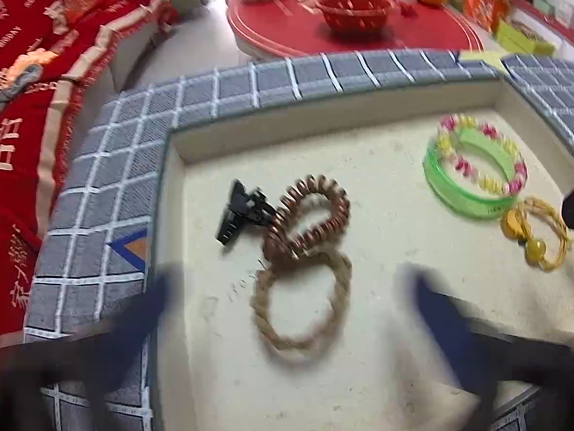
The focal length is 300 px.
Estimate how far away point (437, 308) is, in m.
0.084
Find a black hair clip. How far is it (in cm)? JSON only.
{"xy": [239, 211], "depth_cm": 16.4}
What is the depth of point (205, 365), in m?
0.128
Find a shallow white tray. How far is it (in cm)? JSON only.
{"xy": [210, 410], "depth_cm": 11.3}
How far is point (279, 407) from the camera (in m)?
0.112
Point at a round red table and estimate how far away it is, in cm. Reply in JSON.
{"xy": [429, 31], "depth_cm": 60.8}
